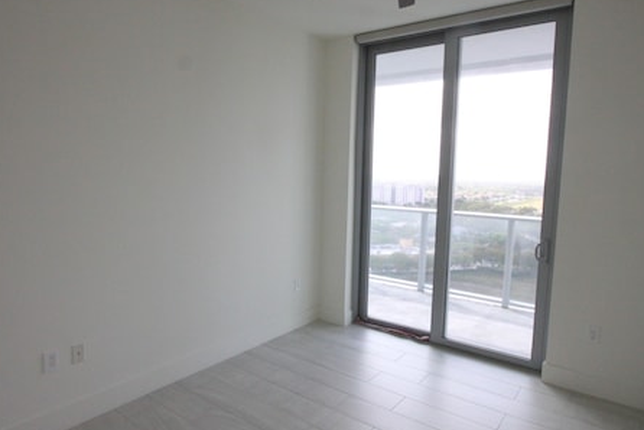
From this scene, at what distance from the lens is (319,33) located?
3716 mm

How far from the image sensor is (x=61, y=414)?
2.26m

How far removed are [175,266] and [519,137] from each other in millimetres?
2643

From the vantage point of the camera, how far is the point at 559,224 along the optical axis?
2.91 metres

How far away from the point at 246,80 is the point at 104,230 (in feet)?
4.92

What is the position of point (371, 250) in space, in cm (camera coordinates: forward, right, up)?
(410, 48, -34)

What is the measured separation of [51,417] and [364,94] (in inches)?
130

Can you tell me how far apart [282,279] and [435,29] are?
2399 mm

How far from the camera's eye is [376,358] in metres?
3.32

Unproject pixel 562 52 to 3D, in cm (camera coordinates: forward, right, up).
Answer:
(293, 164, 111)

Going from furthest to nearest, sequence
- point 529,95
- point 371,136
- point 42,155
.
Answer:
point 371,136
point 529,95
point 42,155

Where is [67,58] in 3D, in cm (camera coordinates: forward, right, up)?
(217, -132, 81)

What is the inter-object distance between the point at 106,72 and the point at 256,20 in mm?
1289

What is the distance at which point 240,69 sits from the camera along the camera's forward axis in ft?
10.2

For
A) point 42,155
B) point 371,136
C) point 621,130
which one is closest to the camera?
point 42,155

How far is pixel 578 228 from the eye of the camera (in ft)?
9.32

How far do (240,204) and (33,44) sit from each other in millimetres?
1615

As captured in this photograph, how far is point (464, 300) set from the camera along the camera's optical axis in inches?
173

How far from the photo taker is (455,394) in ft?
9.23

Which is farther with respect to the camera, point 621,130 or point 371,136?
point 371,136

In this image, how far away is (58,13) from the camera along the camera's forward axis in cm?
212

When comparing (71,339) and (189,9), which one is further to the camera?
(189,9)

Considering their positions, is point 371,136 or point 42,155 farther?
point 371,136
